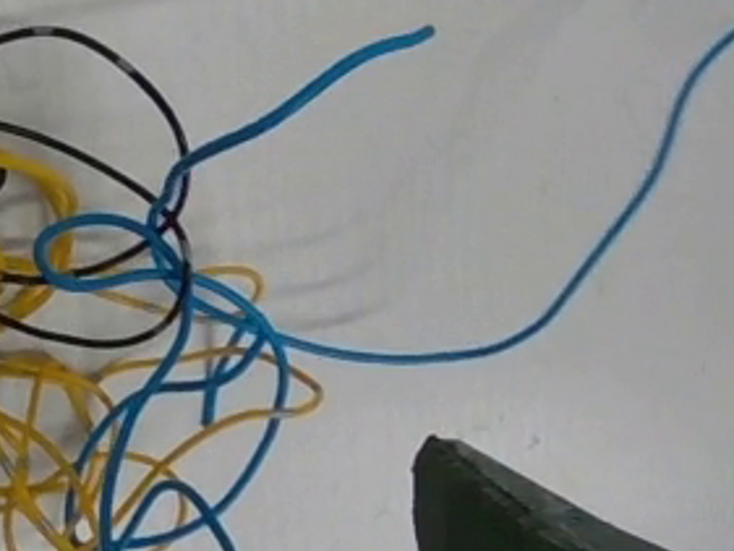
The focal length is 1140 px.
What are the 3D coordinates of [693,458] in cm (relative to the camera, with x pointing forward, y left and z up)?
(33.5, -8.6, -5.0)

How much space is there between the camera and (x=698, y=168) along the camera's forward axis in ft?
0.96

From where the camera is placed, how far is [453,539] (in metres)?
0.14

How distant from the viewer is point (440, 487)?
143mm

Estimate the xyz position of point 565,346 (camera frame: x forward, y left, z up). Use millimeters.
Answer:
(282, -44, -17)

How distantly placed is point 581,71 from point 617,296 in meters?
0.06

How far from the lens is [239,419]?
224 millimetres

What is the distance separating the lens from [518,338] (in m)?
0.27

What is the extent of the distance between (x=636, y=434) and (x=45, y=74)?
19.5cm

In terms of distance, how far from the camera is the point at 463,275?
0.25 metres

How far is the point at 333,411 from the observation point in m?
0.24

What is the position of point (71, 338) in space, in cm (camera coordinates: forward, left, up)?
(18.9, 5.0, -1.1)

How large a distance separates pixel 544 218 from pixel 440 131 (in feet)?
0.13

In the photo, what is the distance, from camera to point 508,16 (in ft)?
0.78

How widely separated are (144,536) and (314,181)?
7.6 cm

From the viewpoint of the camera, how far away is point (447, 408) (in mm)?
263
